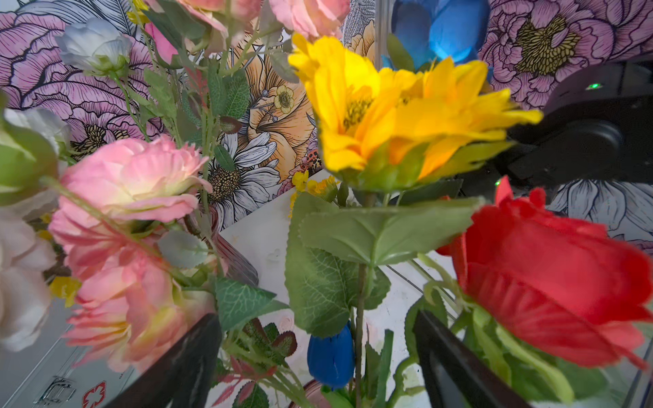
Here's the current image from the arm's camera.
horizontal and vertical TCP correction for the green leaf @ (395, 235) (mm): 28 right, 39 up
fingertip plane to the green leaf @ (395, 235) (mm): 6
